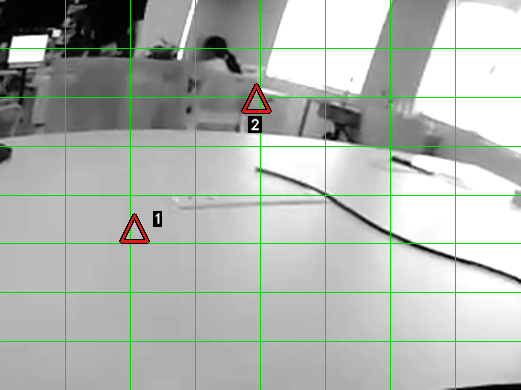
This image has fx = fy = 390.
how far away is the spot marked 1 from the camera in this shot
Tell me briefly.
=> Along the camera's viewing axis, the spot marked 1 is 0.50 m out.
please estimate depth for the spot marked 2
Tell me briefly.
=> Relative to the camera, the spot marked 2 sits at a depth of 3.85 m.
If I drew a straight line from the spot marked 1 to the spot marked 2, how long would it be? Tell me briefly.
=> distance from the spot marked 1 to the spot marked 2 is roughly 3.49 m
